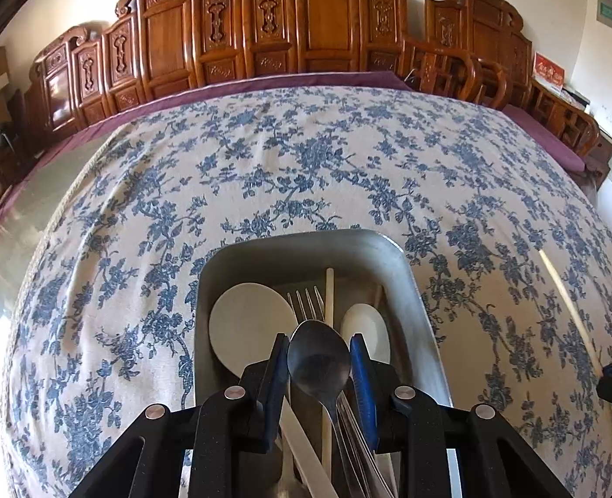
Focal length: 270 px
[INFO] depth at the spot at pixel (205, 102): 490 mm
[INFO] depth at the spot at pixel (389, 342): 172 mm
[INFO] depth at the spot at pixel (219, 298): 157 mm
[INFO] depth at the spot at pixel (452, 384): 150 mm
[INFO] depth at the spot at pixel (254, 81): 913 mm
